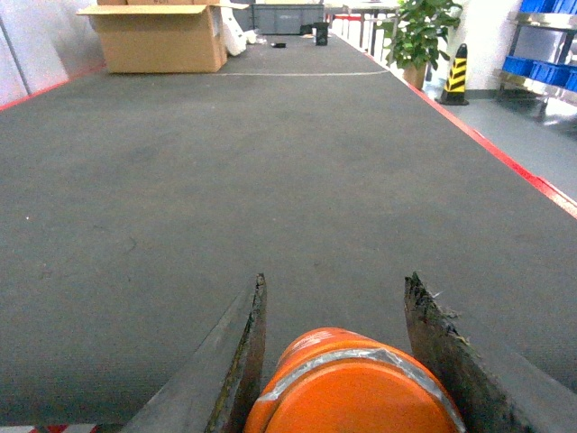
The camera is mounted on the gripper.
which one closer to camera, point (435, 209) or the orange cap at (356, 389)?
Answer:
the orange cap at (356, 389)
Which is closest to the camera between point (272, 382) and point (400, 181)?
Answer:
point (272, 382)
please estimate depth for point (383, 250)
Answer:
around 48 centimetres
